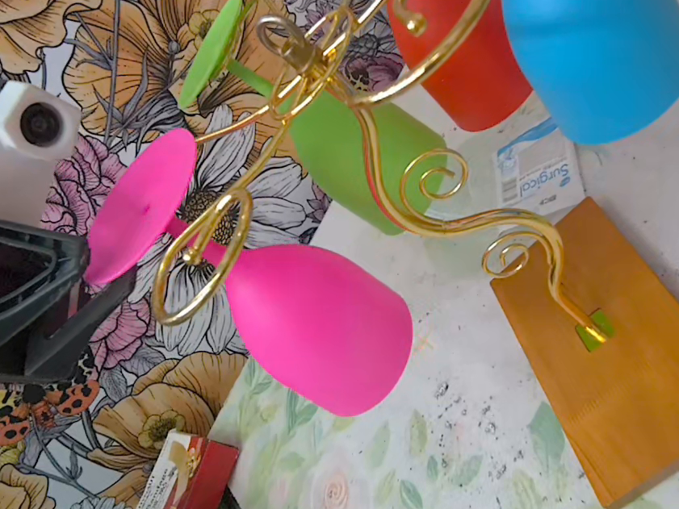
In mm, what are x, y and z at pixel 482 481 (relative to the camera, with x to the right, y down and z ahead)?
(125, 181, 459)

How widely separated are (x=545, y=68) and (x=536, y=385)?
286 mm

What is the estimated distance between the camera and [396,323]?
325 millimetres

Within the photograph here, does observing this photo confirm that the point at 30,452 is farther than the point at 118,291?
Yes

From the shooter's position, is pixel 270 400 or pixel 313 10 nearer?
pixel 270 400

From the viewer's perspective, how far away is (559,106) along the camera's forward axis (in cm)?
26.8

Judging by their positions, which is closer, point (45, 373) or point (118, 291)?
point (118, 291)

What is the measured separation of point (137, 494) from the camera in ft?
2.720

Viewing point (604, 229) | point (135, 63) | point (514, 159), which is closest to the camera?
point (604, 229)

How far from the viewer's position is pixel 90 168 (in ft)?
2.383

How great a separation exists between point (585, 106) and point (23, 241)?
0.873 ft

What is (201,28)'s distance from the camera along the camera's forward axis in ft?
2.475

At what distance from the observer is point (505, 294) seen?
49.3 centimetres

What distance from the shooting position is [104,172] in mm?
734

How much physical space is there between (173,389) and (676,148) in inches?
27.62

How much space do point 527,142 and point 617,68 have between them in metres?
0.331

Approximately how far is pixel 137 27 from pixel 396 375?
0.591 metres

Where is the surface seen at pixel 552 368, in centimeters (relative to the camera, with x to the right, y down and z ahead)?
(17.6, 8.7, 42.7)

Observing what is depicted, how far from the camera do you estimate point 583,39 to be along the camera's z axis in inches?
9.26

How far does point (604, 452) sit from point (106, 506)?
2.286 feet

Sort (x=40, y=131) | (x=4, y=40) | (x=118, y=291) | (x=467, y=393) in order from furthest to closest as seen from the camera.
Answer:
(x=4, y=40)
(x=467, y=393)
(x=40, y=131)
(x=118, y=291)

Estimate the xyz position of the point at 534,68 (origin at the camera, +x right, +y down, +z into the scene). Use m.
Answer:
(0.099, -0.087, 0.258)

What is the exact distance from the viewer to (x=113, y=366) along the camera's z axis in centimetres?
77.5
